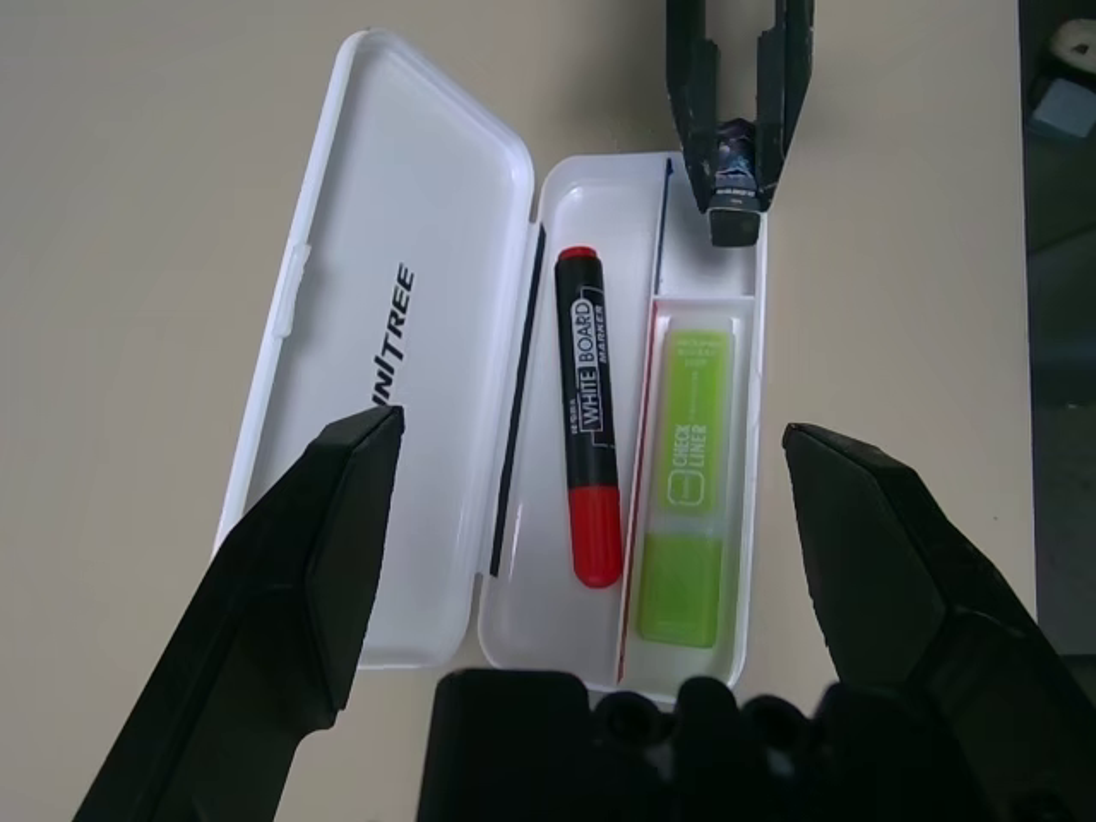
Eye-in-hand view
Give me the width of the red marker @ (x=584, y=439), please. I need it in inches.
0.7 inches
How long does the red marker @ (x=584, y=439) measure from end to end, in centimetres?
12.5 centimetres
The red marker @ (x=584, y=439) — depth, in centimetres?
23.4 centimetres
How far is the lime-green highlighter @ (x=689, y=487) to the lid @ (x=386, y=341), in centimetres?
11.0 centimetres
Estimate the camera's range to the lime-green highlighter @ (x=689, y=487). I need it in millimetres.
223 millimetres
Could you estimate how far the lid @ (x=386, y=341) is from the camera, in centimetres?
22.0 centimetres
